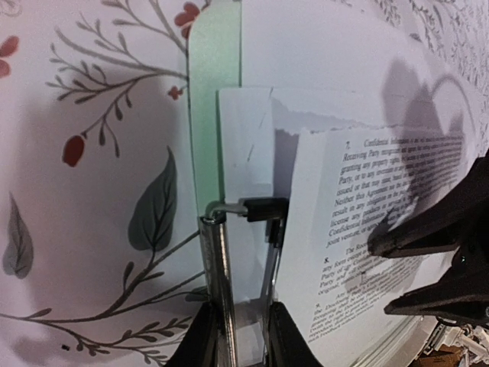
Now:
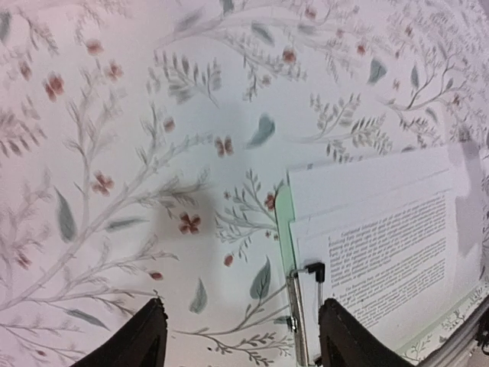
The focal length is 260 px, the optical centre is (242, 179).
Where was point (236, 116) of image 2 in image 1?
out of view
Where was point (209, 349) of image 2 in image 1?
[65, 347]
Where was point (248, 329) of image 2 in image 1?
[134, 312]
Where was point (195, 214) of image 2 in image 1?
[9, 30]
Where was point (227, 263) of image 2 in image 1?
[70, 158]
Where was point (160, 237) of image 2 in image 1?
out of view
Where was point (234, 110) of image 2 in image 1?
out of view
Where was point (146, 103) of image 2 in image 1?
out of view
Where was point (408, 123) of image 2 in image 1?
[417, 6]
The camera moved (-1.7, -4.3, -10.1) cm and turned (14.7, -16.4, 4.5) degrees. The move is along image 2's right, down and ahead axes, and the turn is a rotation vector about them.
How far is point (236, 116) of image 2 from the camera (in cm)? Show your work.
Match in image 1: out of view, so can't triangulate
Depth ≈ 17.1 cm
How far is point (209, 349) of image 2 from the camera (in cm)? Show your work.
Match in image 1: (65, 347)
Lens distortion: too large to triangulate
Depth ≈ 16.5 cm
